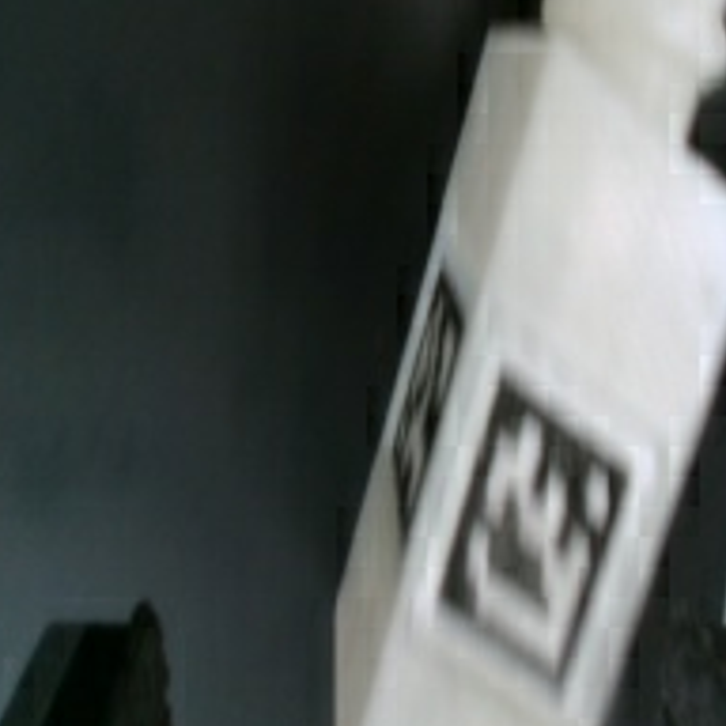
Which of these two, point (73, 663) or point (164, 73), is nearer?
point (73, 663)

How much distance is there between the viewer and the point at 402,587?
82 mm

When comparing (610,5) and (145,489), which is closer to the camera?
(610,5)

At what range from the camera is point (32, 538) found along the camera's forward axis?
0.361ft

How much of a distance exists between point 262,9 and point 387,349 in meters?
0.039

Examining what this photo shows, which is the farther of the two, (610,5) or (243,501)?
(243,501)

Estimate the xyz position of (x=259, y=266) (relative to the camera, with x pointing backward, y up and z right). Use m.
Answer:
(-0.104, 0.009, -0.018)

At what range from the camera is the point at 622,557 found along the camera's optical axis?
0.265ft

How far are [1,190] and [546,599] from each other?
0.094 meters

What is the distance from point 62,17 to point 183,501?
50 millimetres

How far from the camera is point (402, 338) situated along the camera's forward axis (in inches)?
4.22

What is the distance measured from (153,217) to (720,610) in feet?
0.380

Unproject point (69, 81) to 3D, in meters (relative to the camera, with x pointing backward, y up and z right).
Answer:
(-0.098, 0.026, -0.048)

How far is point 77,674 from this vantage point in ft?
0.245

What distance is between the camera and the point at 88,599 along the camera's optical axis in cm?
11.2

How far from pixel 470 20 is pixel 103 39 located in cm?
6.0

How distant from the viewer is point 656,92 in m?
0.079

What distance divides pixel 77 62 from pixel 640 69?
86 mm

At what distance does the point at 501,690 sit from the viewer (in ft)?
0.272

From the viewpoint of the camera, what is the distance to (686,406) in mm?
78

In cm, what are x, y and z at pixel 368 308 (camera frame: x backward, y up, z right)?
(-10.6, 0.6, 0.1)
